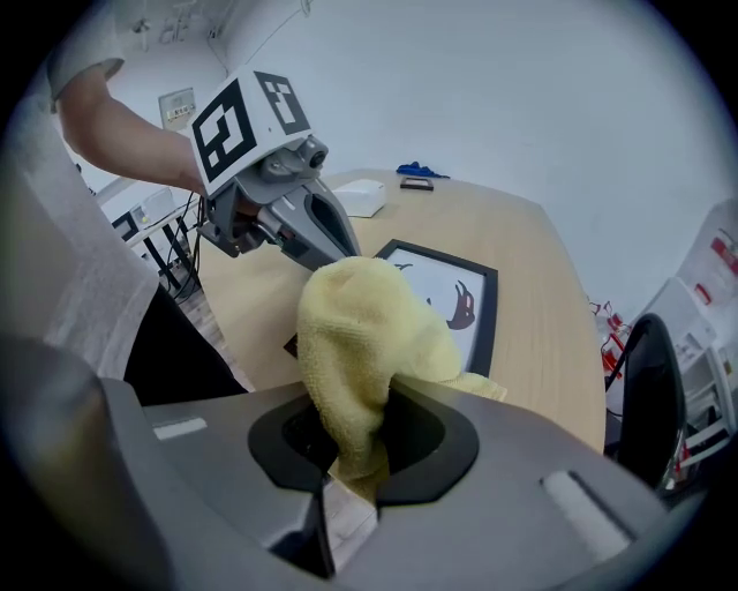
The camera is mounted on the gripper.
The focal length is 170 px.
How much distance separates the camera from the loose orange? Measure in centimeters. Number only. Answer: not found
Compute the depth of the yellow cloth in camera coordinates. Measure in centimeters. Number only. Answer: 6.1
